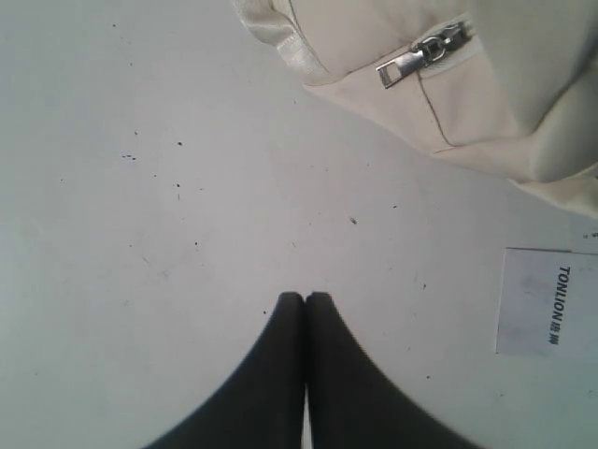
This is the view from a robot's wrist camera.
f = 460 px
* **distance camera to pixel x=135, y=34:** 11.2 inches.
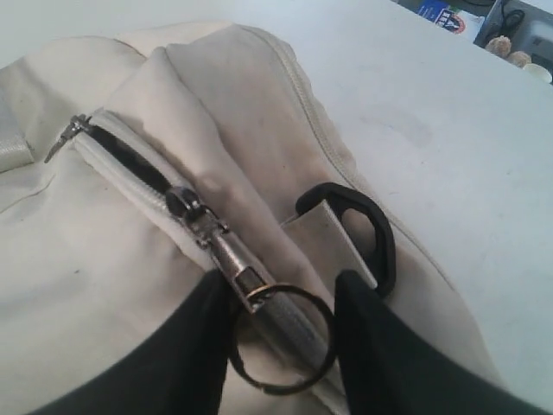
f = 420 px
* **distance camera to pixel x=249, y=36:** 6.9 inches.
